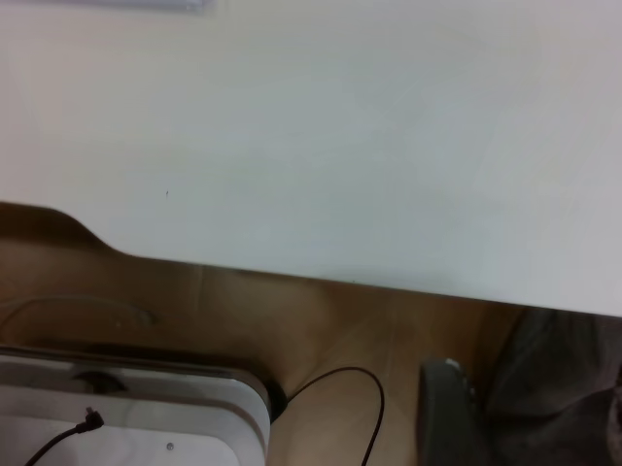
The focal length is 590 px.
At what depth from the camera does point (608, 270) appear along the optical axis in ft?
1.385

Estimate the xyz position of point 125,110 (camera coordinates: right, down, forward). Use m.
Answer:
(-0.124, -0.088, 0.409)

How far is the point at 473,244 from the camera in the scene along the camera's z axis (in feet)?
1.374

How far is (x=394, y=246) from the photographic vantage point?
417mm

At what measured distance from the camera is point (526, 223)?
42.1 cm

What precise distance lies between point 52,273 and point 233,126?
0.490m

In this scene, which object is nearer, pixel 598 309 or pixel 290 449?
pixel 598 309

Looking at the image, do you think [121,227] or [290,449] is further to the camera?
[290,449]

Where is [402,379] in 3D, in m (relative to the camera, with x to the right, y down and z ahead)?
(0.134, 0.196, 0.819)

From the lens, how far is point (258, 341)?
31.68 inches

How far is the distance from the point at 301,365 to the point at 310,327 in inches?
2.10

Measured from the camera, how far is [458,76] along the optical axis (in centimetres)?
41.9

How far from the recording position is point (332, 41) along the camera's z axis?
16.34 inches

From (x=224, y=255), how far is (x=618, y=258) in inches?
10.97

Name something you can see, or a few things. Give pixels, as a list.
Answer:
- thin black wire (352, 368)

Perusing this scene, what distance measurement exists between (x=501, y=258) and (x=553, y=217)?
0.155 feet

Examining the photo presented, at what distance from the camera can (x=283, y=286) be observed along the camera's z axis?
0.802 m
